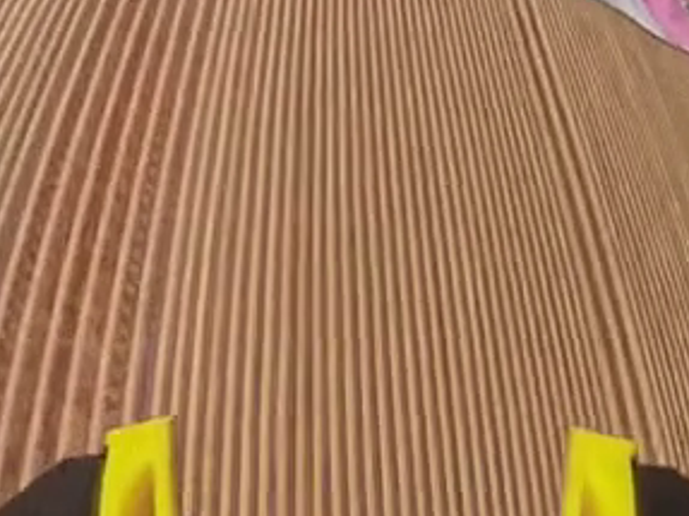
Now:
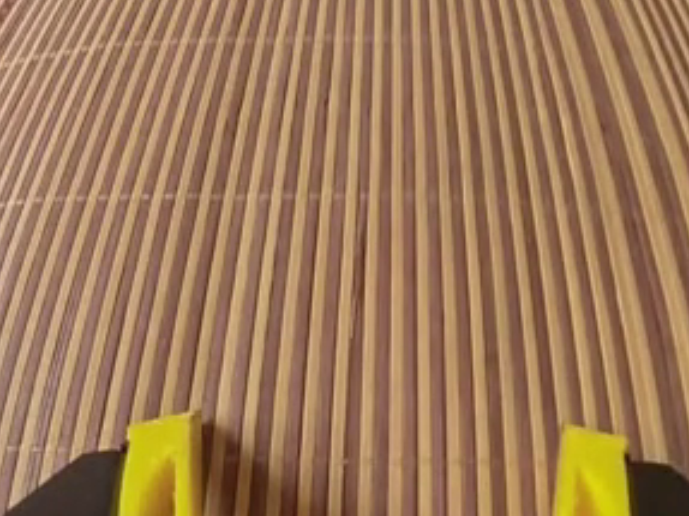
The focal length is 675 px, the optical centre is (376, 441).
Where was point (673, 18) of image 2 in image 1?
[603, 155]
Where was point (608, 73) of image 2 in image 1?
[572, 192]
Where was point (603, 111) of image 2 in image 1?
[571, 218]
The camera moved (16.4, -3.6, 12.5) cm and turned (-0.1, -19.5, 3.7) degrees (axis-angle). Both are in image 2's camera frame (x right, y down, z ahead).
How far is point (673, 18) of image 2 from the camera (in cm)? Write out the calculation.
Same point in image 1: (603, 155)
Lens distortion: too large to triangulate
Depth ≈ 25.7 cm
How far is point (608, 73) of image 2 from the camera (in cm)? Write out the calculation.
Same point in image 1: (572, 192)
Lens distortion: too large to triangulate
Depth ≈ 23.5 cm
